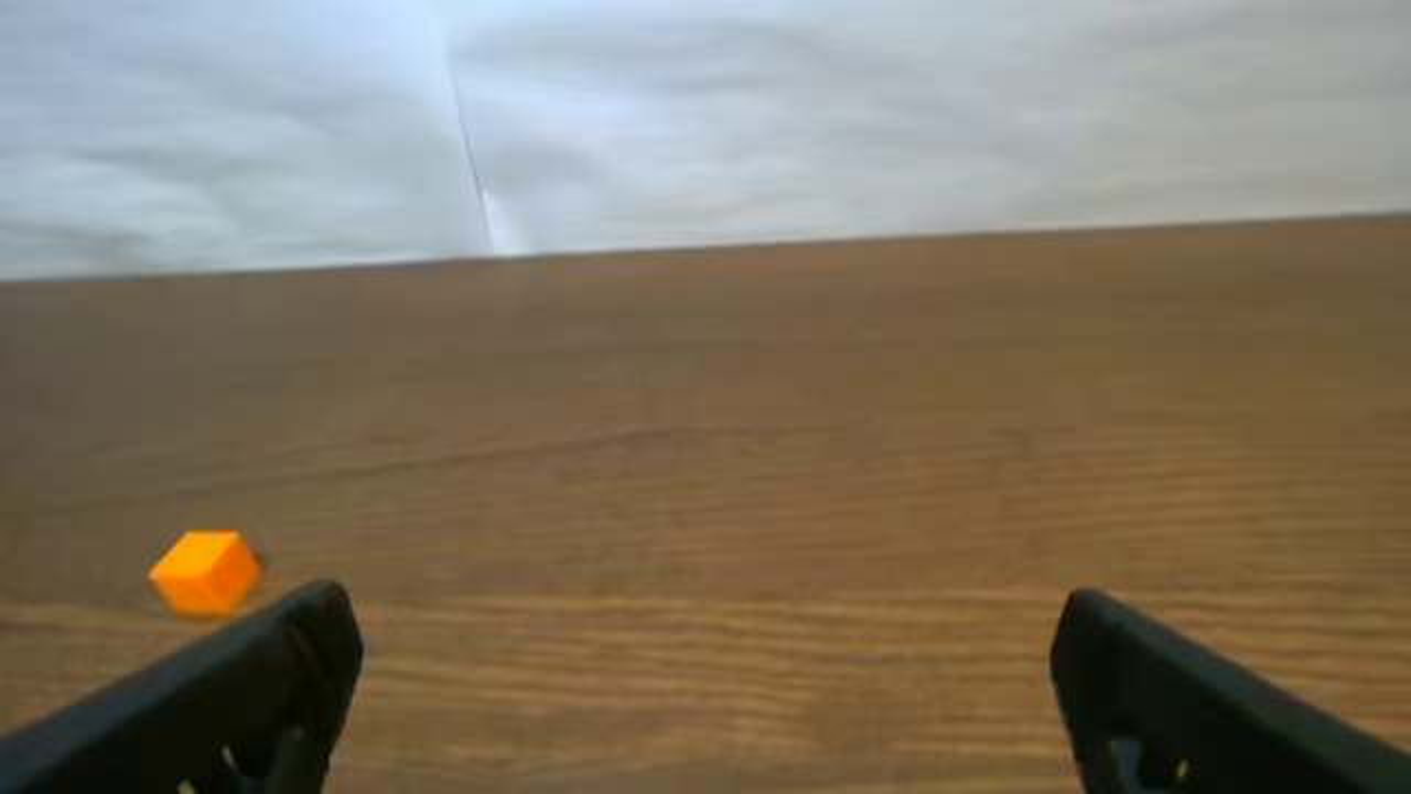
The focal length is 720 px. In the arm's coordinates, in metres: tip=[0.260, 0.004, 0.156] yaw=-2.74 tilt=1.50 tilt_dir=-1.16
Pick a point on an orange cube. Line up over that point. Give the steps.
Orange cube: pixel (208, 567)
Spot straight below the gripper: below the picture
Error right in the picture ≈ -0.237 m
Error up in the picture ≈ 0.161 m
Picture right, in the arm's axes = (cos(yaw), sin(yaw)) = (cos(-2.74), sin(-2.74)) = (-0.920, -0.391)
Picture up, in the arm's axes = (-sin(yaw), cos(yaw)) = (0.391, -0.920)
Move = error right × picture right + error up × picture up = -0.237 × (-0.920, -0.391) + 0.161 × (0.391, -0.920) = (0.281, -0.055) m
New position = tip + move = (0.260, 0.004) + (0.281, -0.055) = (0.541, -0.051) m
Length of the move = √(0.281² + (-0.055)²) = 0.286 m
Lined up already (within 0.02 m)? 0.286 ≥ 0.02, so no
